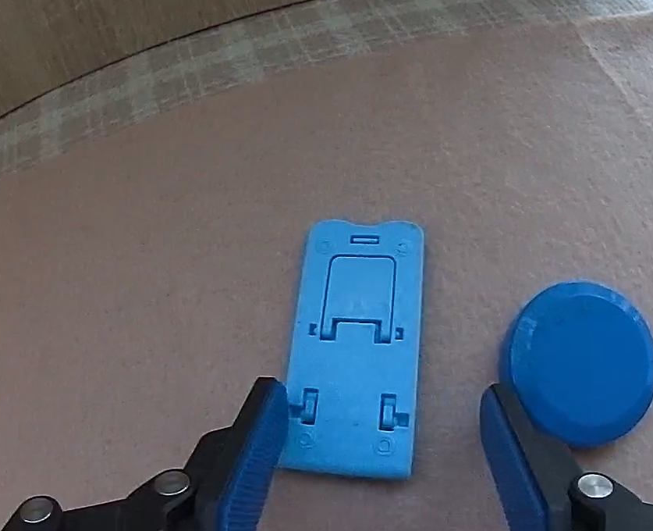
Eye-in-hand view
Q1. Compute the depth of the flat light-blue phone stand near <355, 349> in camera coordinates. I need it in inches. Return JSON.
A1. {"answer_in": 5.0}

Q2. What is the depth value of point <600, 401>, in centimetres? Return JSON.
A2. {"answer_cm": 10.9}

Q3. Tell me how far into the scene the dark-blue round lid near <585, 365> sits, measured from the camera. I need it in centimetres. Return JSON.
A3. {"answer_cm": 11.2}

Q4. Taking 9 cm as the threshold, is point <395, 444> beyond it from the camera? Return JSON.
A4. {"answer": true}

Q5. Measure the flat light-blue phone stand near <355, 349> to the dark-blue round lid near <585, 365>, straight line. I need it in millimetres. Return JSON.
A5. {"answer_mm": 62}

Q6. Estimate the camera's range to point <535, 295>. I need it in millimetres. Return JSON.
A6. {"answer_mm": 133}

